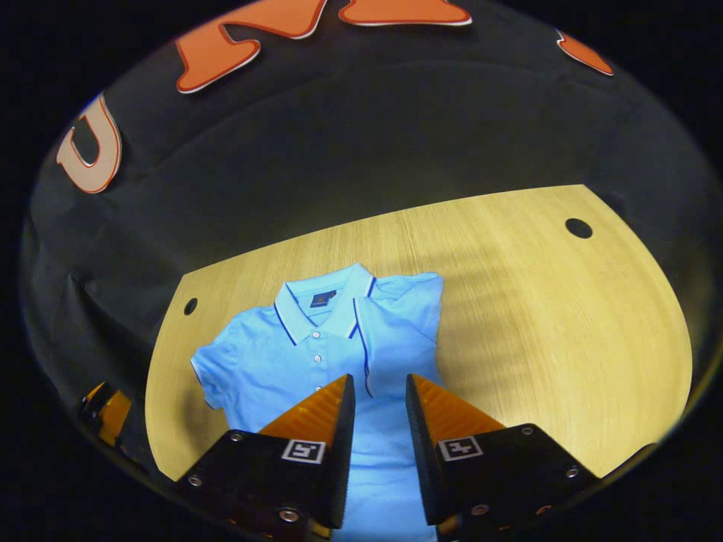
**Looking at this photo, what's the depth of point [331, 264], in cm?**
41.2 centimetres

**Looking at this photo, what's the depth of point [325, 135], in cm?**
27.1 centimetres

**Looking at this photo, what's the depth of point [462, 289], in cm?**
30.0 centimetres

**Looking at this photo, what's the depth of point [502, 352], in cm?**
22.6 centimetres

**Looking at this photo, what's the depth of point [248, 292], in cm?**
43.9 centimetres

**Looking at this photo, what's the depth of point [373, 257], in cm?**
39.2 centimetres

